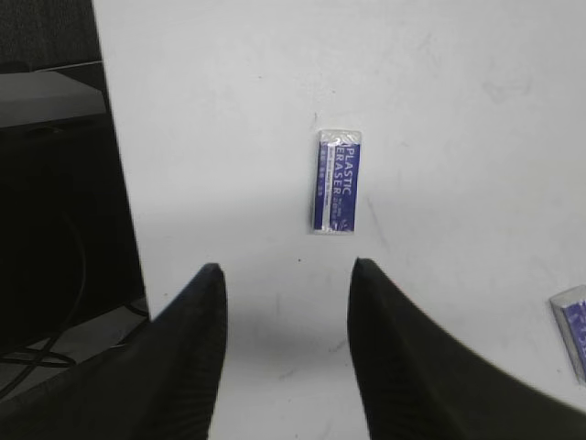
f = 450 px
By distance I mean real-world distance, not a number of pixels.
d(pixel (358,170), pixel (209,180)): 7.1 cm
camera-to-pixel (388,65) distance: 21.1 cm
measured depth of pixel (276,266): 22.1 cm
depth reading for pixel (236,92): 21.2 cm
